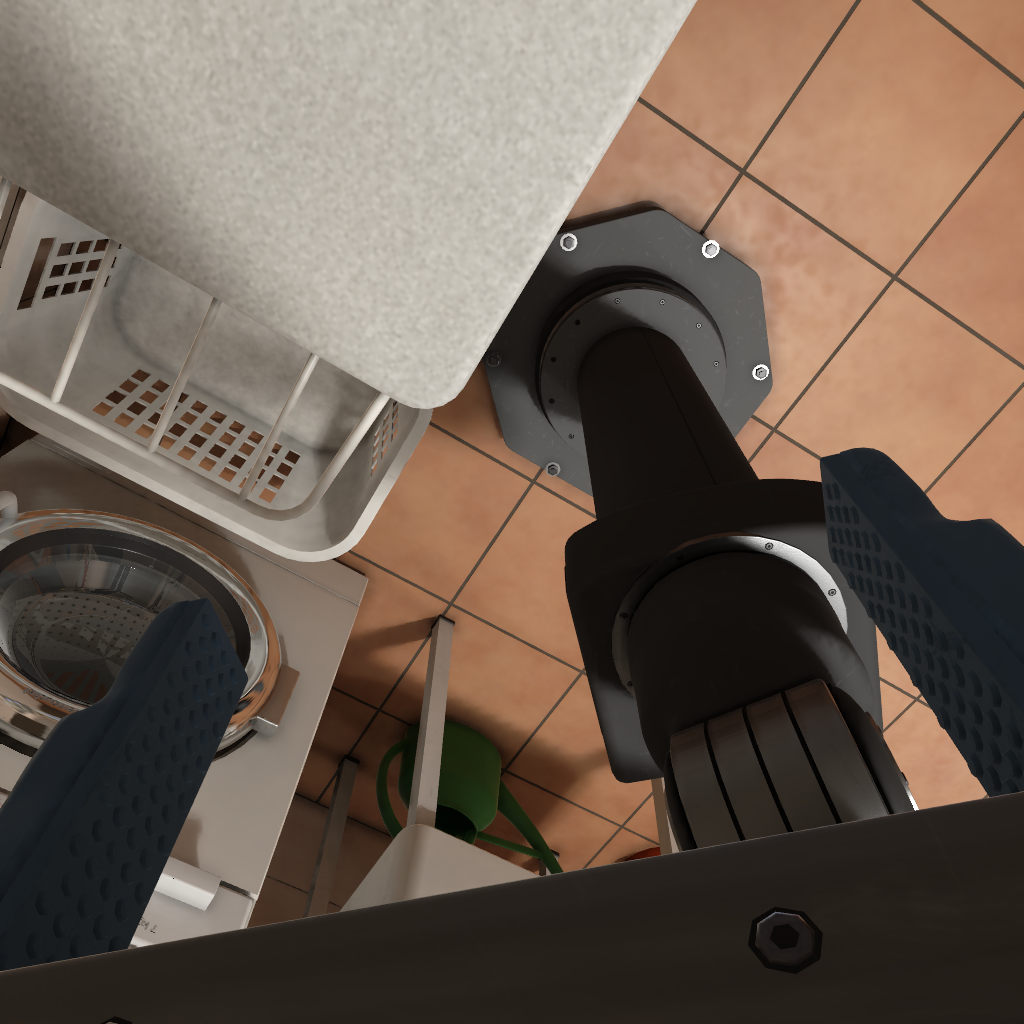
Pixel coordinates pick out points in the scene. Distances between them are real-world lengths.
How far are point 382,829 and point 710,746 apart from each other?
1.58 m

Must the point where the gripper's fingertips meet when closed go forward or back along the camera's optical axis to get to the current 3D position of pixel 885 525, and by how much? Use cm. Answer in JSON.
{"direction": "back", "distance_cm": 3.4}

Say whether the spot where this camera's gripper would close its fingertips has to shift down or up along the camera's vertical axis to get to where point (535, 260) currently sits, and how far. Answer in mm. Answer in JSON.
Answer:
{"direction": "up", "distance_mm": 157}

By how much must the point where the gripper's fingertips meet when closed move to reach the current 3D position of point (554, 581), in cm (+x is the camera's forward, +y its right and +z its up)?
(143.9, 8.0, -11.9)

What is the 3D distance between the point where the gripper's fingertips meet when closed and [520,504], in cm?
137.2

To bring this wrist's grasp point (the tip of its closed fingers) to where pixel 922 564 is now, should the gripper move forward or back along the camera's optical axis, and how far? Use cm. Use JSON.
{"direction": "back", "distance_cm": 4.4}

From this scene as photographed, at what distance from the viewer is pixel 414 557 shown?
157.8 centimetres

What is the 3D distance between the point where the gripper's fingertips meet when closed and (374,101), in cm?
38.6

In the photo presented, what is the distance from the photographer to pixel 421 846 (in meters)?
1.12

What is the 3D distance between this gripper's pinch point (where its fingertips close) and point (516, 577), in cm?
144.2

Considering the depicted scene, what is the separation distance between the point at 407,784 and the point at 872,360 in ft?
3.69

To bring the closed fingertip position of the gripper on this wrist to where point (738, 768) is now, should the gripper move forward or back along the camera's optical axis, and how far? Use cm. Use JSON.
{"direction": "forward", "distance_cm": 28.9}

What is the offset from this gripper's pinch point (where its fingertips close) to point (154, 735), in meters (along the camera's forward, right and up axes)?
(-0.024, -0.055, -0.023)

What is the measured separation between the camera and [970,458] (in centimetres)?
146.7

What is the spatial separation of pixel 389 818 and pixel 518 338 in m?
0.88

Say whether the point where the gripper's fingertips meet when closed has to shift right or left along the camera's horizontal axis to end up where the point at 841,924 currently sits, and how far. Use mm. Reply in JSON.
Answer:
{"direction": "right", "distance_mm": 22}

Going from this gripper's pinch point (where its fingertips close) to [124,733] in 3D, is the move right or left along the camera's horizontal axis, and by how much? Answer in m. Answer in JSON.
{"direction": "left", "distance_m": 0.057}

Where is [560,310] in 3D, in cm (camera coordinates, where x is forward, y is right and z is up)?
(127.8, 7.3, 30.4)

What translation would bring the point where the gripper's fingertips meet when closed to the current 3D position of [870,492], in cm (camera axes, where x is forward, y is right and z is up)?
(-2.6, 5.4, 1.4)

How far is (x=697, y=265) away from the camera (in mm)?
1294
